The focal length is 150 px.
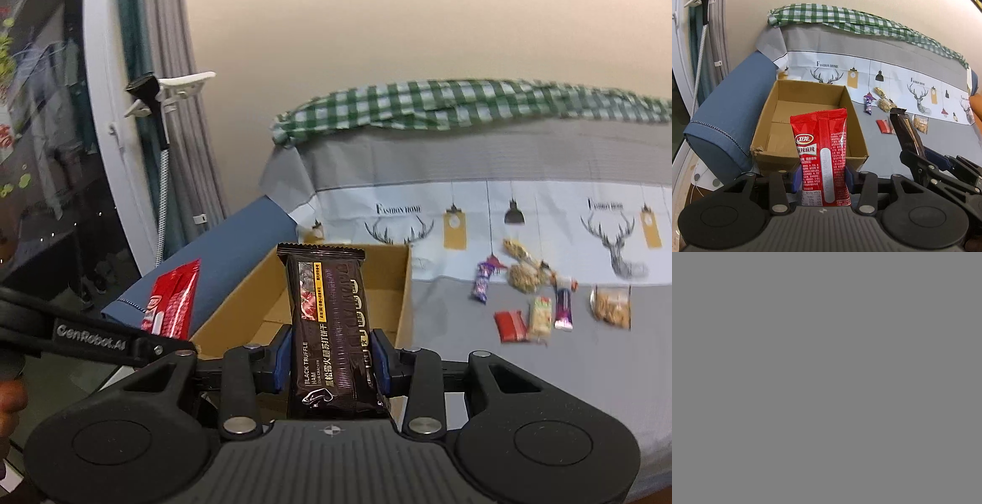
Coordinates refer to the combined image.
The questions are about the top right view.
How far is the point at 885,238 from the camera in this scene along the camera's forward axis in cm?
4.0

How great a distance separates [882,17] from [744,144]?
0.981 metres

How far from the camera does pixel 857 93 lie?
0.795m

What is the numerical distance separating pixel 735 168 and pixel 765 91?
318 mm

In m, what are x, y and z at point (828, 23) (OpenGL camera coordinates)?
(0.010, 0.543, -0.651)

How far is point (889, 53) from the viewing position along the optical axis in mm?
770

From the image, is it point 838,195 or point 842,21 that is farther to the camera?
point 842,21

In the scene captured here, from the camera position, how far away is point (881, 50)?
76.0cm

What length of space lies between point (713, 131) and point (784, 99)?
0.361 m

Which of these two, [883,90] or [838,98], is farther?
[883,90]

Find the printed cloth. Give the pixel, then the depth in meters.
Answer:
(868, 70), 0.805 meters

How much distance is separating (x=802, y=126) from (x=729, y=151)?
0.934 ft

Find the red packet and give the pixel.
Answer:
(822, 156)

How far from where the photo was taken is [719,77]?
733 millimetres

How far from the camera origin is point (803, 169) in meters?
0.129

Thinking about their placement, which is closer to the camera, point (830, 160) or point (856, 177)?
point (856, 177)

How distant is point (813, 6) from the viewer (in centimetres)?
62.1

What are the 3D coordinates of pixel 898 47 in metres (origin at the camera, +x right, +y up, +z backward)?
(0.448, 0.491, -0.749)

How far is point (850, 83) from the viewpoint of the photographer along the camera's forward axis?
820mm
